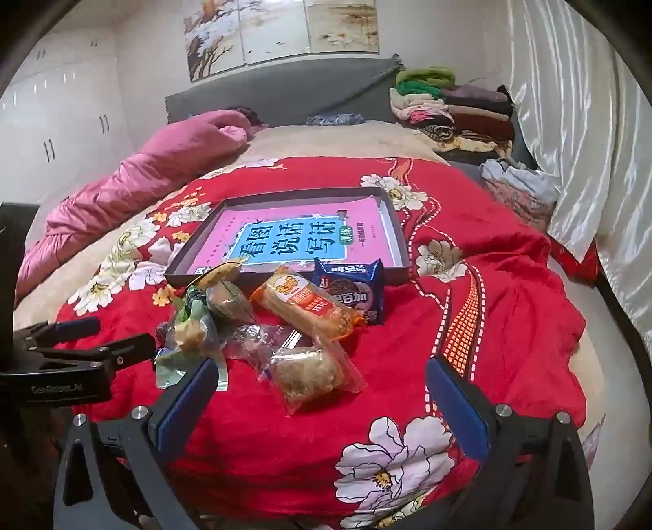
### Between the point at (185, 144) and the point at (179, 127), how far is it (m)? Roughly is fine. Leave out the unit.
0.11

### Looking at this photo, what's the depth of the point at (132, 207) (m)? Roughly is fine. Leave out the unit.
0.61

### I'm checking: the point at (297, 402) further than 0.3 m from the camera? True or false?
false

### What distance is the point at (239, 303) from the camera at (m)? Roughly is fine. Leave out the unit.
0.21

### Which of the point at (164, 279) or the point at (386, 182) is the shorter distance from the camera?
point at (164, 279)

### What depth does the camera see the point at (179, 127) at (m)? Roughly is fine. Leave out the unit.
0.68

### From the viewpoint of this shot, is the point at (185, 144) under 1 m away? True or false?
true

